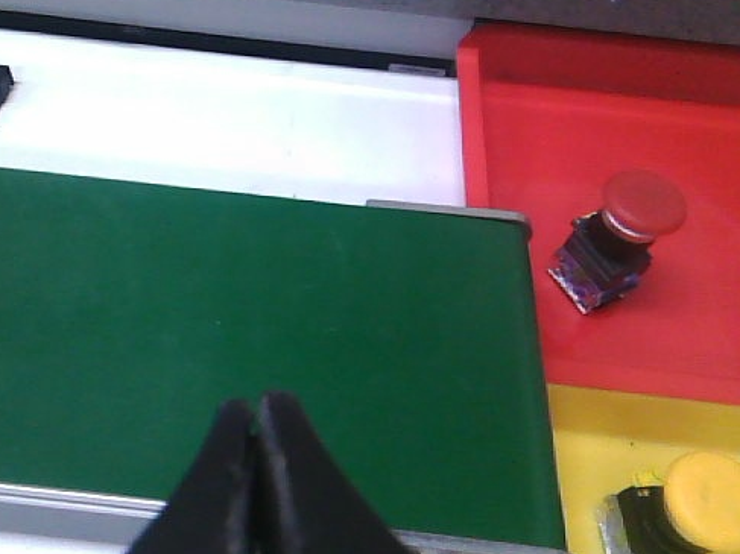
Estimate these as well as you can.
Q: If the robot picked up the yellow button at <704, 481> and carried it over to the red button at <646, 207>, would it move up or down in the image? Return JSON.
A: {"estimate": "up"}
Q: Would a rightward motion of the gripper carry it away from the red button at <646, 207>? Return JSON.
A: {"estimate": false}
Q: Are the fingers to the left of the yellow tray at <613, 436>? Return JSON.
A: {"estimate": true}
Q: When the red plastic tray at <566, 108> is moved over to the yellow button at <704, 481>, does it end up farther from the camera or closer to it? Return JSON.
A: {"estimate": "closer"}
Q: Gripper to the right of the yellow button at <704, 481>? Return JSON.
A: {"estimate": false}
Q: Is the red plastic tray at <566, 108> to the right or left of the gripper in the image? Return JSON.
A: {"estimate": "right"}
